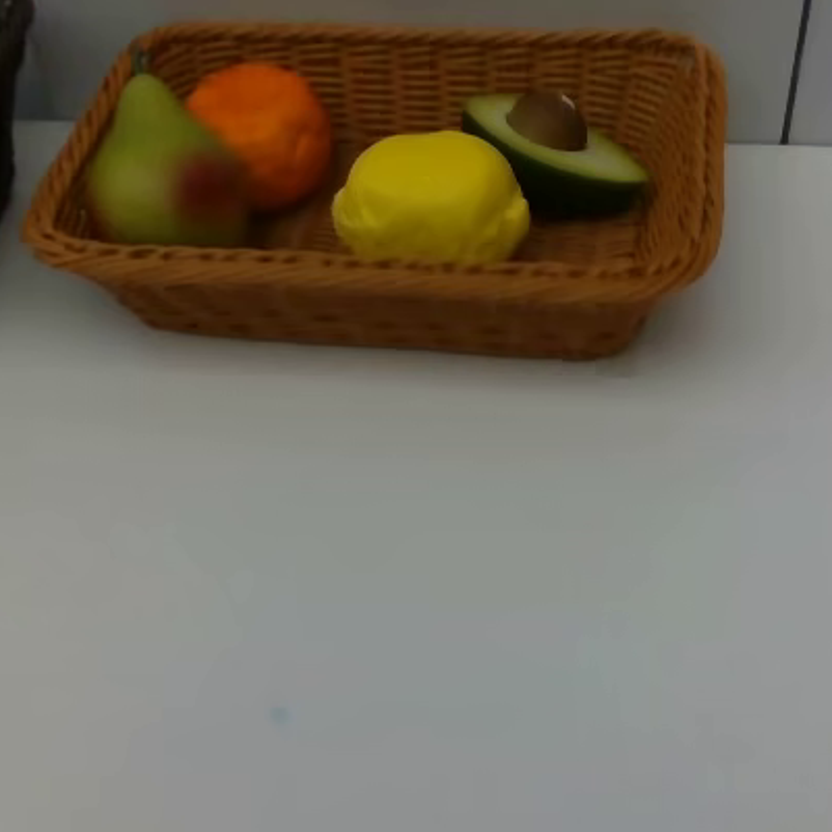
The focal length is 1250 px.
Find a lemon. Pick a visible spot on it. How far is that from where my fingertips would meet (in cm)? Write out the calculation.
Where the fingertips would meet: pixel (476, 805), depth ≈ 12.0 cm
Lemon: pixel (426, 196), depth ≈ 53.1 cm
Forward = object depth − fingertip depth = 53.1 − 12.0 = 41.1 cm
Right of the fingertips ≈ -0.5 cm
Down from the fingertips ≈ -15.3 cm
Straight-line distance = √(forward² + right² + down²) = √(41.1² + (-0.5)² + (-15.3)²) = 43.9 cm
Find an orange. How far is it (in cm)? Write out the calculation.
Location: (260, 106)
Edges: (228, 66), (311, 190)
Span in the image = √((311 − 228)² + (190 − 66)²) = 149 px
Actual span ≈ 7.5 cm
Distance from the camera = focal length × actual span / span in the image = 1250 × 7.5 / 149 = 62.9 cm
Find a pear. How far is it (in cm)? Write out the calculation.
Location: (164, 179)
Edges: (92, 159), (237, 159)
Span in the image = 237 − 92 = 145 px
Actual span ≈ 6.2 cm
Distance from the camera = focal length × actual span / span in the image = 1250 × 6.2 / 145 = 53.4 cm
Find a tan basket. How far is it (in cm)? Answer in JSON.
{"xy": [575, 297], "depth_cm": 48.9}
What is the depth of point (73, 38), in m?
0.675
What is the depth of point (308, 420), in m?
0.540
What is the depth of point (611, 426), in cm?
52.5
